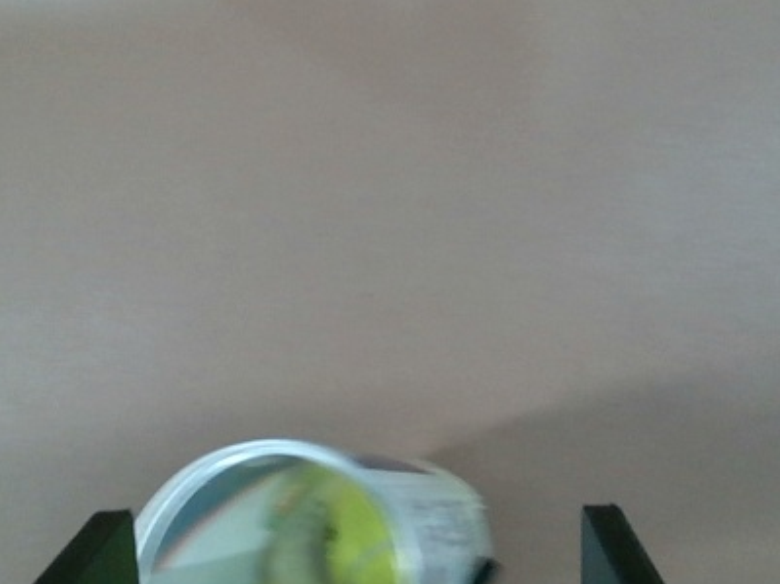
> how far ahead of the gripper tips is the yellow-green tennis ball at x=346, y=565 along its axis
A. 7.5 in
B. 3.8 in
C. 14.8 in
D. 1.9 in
B.
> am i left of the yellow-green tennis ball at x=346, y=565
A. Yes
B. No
B.
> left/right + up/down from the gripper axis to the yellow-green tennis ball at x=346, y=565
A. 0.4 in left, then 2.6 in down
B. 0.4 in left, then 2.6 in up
A.
